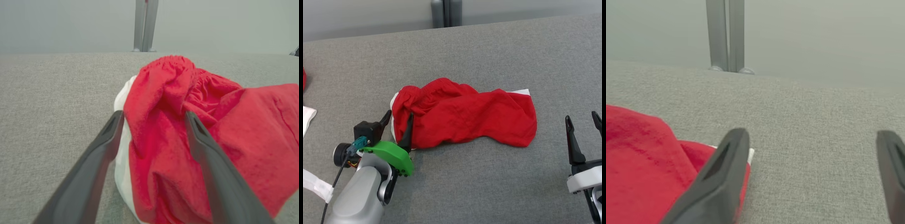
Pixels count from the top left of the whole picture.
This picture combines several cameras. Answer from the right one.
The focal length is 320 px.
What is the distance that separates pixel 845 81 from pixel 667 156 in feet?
1.878

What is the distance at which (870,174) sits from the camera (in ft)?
0.854

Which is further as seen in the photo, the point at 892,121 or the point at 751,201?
the point at 892,121

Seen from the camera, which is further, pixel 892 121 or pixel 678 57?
pixel 678 57

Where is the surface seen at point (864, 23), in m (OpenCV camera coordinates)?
(0.226, -0.184, 0.647)

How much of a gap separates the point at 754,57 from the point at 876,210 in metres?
0.553

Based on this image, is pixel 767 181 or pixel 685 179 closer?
pixel 685 179

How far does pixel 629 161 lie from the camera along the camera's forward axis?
224mm

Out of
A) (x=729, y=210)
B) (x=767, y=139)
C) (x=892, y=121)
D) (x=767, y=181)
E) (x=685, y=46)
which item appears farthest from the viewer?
(x=685, y=46)

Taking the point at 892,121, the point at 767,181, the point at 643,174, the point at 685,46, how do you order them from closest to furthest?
the point at 643,174, the point at 767,181, the point at 892,121, the point at 685,46

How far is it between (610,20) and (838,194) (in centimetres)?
66.8

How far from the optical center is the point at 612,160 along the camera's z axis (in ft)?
0.729

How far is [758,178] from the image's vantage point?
0.255 m

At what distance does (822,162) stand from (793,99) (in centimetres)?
11.3

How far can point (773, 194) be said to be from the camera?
0.241m

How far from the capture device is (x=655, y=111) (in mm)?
333

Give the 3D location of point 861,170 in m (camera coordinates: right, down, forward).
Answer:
(0.089, 0.050, 0.264)

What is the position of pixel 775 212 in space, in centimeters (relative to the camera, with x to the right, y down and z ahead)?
(1.4, 7.1, 22.8)

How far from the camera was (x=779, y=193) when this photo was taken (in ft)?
0.794

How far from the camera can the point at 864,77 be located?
0.709 metres

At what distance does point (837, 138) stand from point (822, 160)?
38 mm

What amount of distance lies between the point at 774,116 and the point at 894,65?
468 mm

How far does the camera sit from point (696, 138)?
0.295 m
